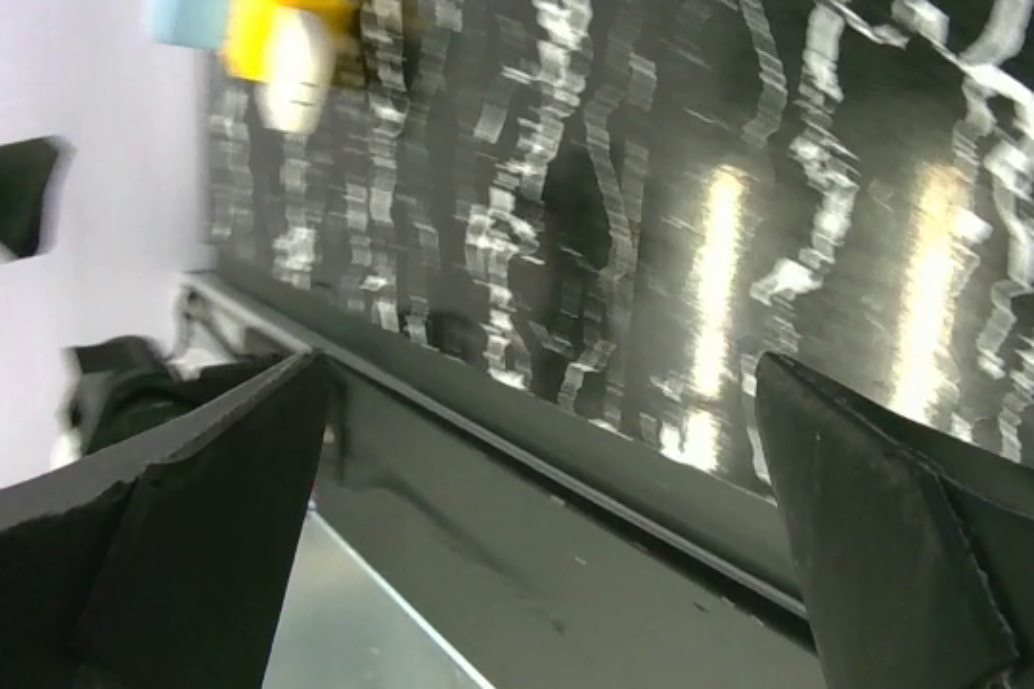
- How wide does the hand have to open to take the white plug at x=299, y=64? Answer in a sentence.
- From the image, the width of the white plug at x=299, y=64 is estimated at 0.040 metres.
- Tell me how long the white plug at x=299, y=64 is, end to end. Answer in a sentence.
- The length of the white plug at x=299, y=64 is about 0.071 metres.
